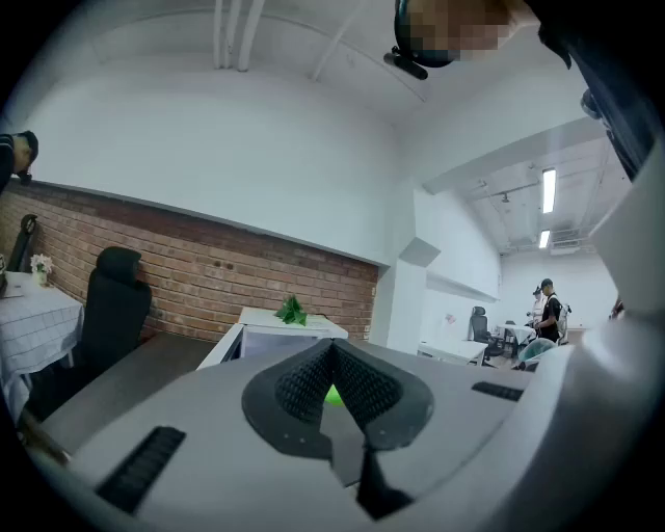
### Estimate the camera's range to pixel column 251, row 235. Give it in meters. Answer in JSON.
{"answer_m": 0.834}

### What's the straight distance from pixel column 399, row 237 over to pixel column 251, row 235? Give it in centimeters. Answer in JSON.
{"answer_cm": 100.9}

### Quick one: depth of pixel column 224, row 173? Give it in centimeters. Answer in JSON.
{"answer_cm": 66.7}

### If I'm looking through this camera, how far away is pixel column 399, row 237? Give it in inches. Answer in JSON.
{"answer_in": 44.1}

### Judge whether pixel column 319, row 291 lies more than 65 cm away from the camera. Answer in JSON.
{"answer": true}

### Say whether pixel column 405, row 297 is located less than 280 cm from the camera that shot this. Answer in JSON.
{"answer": true}

